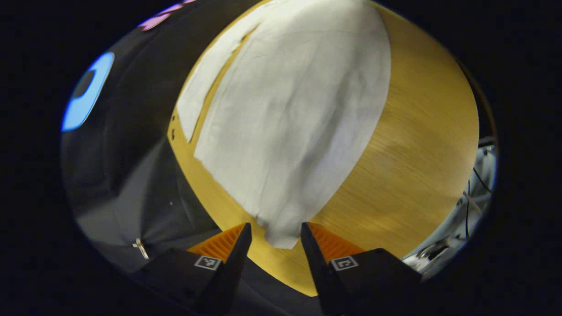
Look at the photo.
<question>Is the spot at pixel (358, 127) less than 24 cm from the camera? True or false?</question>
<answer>true</answer>
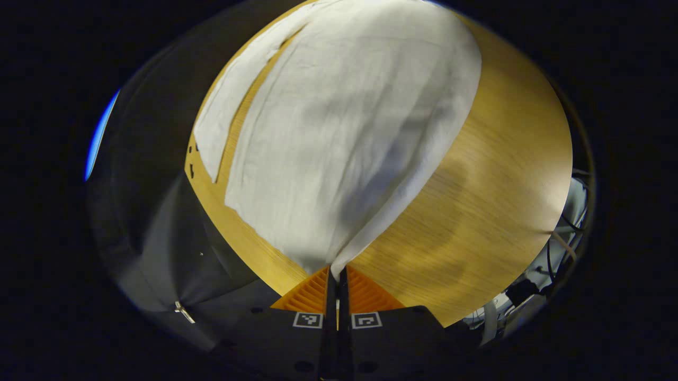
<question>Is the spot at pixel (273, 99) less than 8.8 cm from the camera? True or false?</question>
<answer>false</answer>
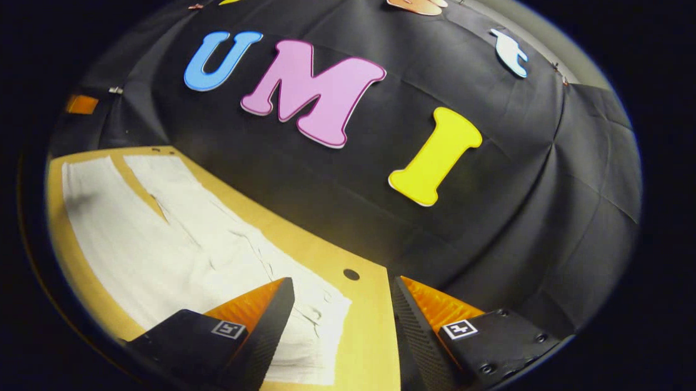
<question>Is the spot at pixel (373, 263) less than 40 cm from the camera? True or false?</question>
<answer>false</answer>
